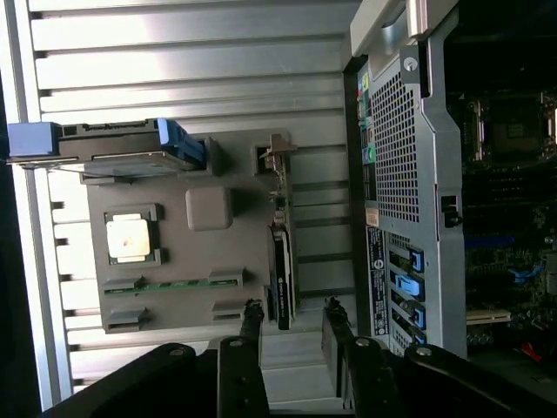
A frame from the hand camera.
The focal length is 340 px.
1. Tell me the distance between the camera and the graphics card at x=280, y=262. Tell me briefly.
Estimated at 29.7 cm.
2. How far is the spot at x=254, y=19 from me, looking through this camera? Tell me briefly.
Around 36.1 cm.
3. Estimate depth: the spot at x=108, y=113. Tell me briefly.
36.4 cm.
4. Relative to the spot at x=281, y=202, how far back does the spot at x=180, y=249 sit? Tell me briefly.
The spot at x=180, y=249 is farther by 6.7 cm.
